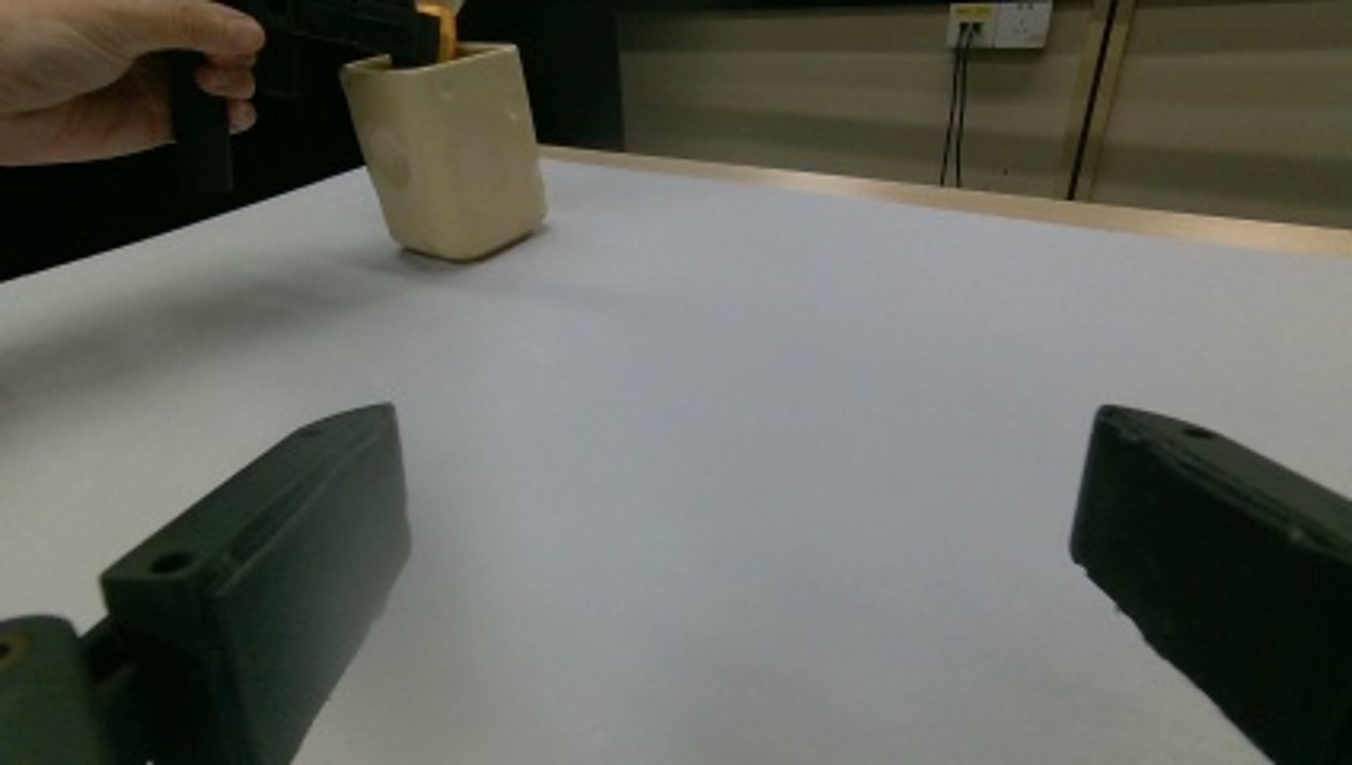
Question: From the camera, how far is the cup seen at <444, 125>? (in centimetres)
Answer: 36.4 centimetres.

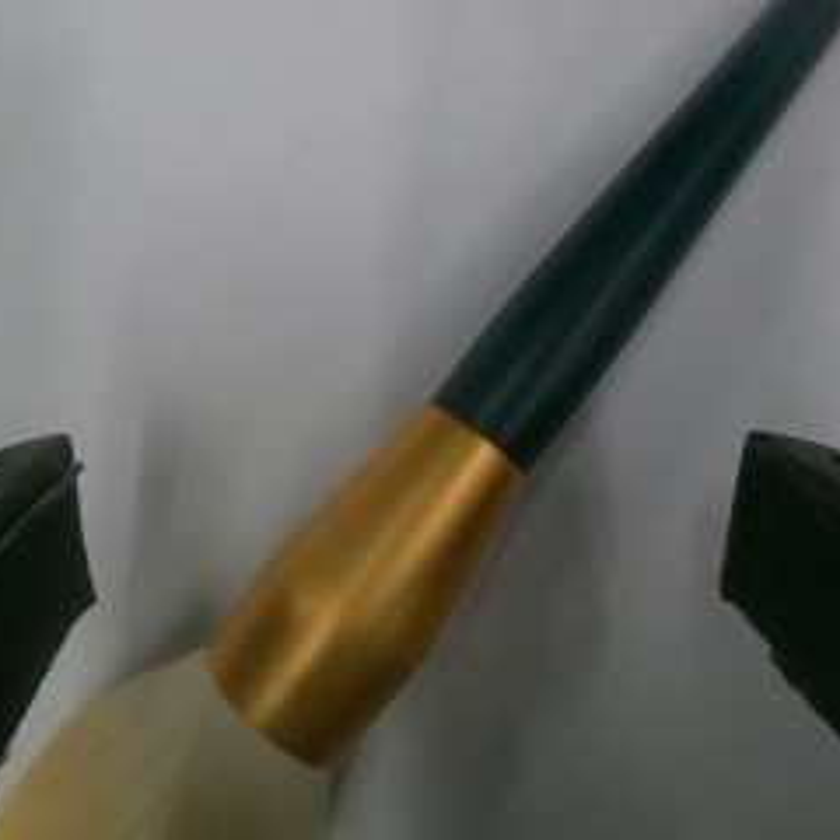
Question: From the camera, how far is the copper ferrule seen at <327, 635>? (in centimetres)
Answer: 9.6 centimetres.

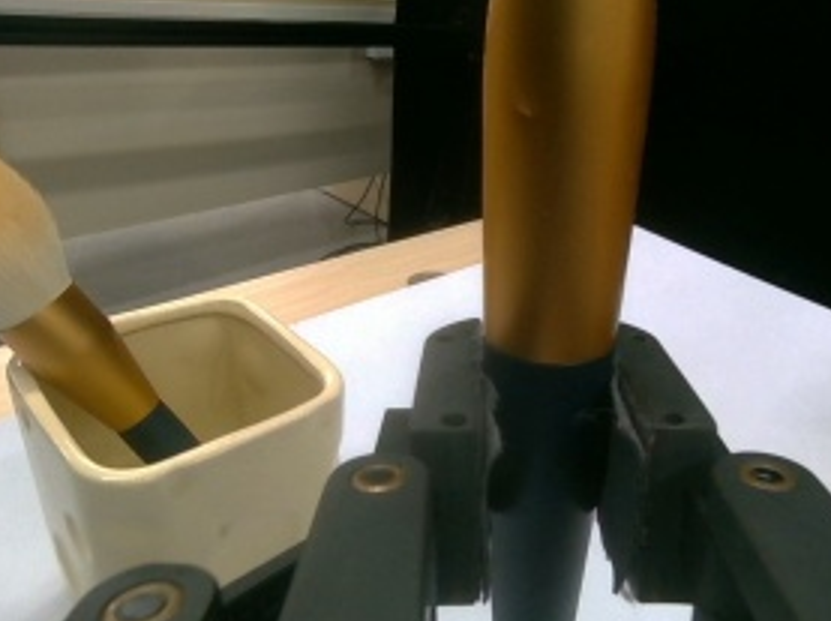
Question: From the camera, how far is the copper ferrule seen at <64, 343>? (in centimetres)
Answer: 18.6 centimetres.

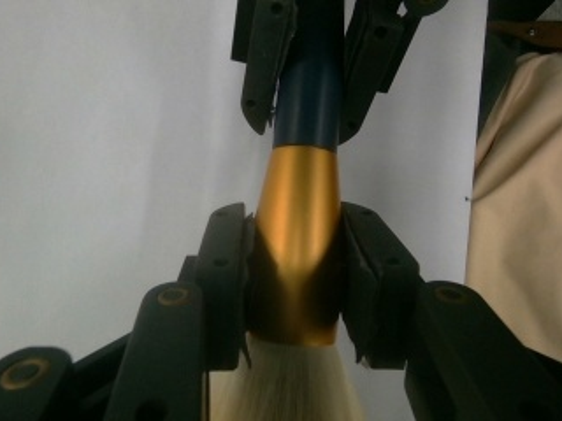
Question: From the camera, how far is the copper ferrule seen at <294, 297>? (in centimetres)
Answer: 8.0 centimetres.

